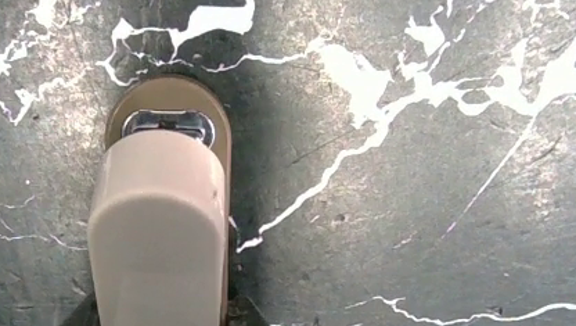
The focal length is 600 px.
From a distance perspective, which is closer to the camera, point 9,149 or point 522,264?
point 9,149

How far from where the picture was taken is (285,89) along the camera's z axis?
137 millimetres

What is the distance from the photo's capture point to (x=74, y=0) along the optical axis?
127mm

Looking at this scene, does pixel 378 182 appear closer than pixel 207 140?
No

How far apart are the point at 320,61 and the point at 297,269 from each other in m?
0.050

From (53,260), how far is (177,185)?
63 millimetres

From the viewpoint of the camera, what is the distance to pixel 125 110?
0.119 m

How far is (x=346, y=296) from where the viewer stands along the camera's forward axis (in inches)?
5.99

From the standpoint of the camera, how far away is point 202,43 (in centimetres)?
13.2

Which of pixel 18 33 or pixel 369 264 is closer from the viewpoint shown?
pixel 18 33

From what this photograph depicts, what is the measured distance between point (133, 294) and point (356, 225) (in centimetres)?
6.2

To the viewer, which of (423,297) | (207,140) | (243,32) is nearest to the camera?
(207,140)

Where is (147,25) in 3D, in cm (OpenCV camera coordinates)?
(-3.0, -2.9, 13.0)

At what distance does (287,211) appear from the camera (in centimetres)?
14.5

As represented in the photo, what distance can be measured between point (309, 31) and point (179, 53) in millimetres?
28

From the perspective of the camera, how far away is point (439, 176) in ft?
0.481

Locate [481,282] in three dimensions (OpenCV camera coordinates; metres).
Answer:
(0.047, 0.030, 0.155)

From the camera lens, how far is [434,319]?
0.157 metres

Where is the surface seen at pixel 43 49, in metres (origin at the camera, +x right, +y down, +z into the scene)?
(-0.053, -0.025, 0.128)

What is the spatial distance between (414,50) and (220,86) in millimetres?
42

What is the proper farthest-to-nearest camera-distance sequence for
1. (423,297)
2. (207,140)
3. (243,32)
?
(423,297), (243,32), (207,140)

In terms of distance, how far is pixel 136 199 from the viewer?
0.093 meters
